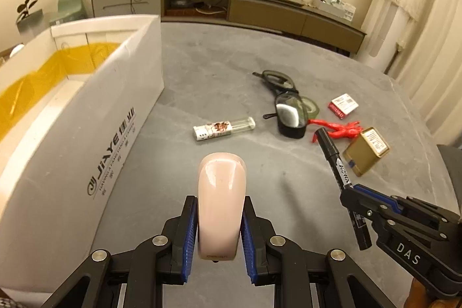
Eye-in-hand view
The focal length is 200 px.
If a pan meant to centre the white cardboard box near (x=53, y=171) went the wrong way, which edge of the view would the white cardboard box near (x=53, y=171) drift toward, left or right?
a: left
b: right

a

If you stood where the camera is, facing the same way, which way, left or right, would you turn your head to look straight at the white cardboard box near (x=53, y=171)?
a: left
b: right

a

